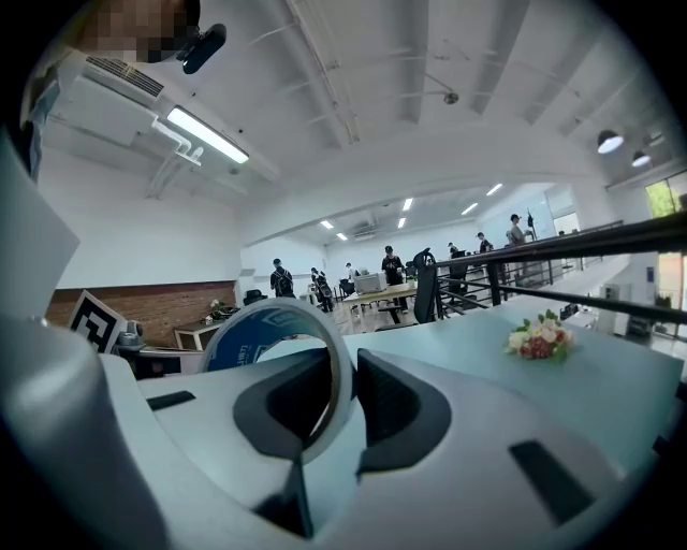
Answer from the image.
**Depth reading at the spot at pixel x=216, y=204 in feet?**
9.4

**Depth reading at the spot at pixel x=404, y=168 in feet?**
7.6

**Depth reading at the spot at pixel x=206, y=247 in feet?**
8.6

**Depth reading at the spot at pixel x=276, y=175 in feet?**
9.1

